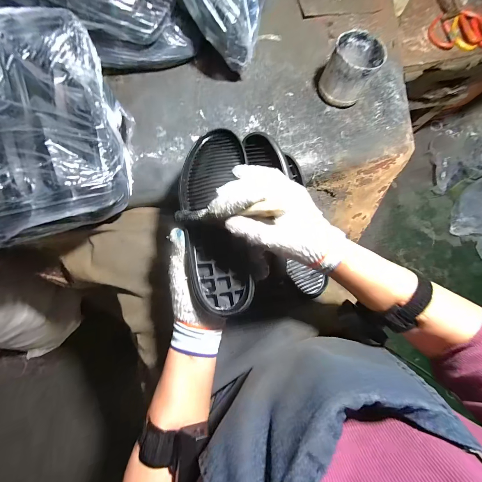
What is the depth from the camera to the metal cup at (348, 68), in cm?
44.6
